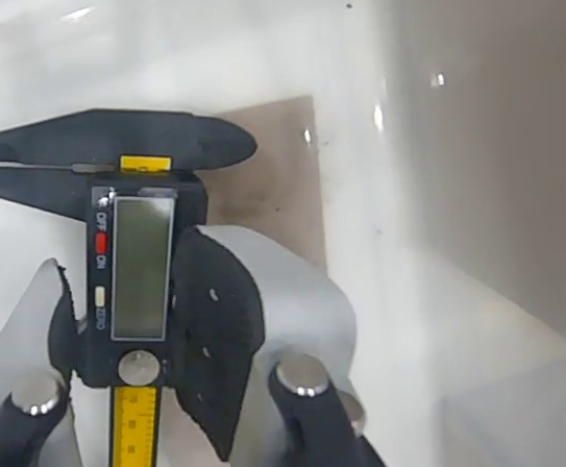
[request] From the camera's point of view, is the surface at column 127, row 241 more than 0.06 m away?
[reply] Yep.
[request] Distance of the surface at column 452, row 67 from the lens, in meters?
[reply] 0.125 m.
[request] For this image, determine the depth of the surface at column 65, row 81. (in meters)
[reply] 0.117 m.
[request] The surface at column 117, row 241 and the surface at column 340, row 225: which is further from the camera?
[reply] The surface at column 340, row 225.
